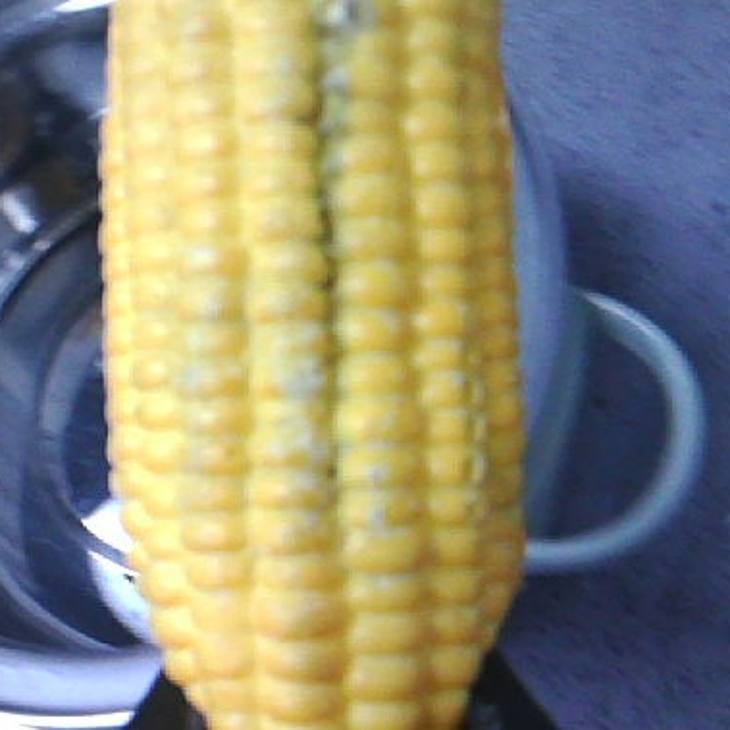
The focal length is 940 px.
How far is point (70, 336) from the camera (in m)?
0.363
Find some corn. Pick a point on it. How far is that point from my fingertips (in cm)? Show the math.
Where the fingertips would meet: pixel (309, 694), depth ≈ 11.7 cm
Corn: pixel (316, 415), depth ≈ 8.1 cm
Forward = object depth − fingertip depth = 8.1 − 11.7 = -3.6 cm
Right of the fingertips ≈ 0.0 cm
Down from the fingertips ≈ -3.4 cm
Total distance = √(forward² + right² + down²) = √((-3.6)² + 0.0² + (-3.4)²) = 5.0 cm
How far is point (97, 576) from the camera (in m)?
0.341
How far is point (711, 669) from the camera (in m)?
0.316
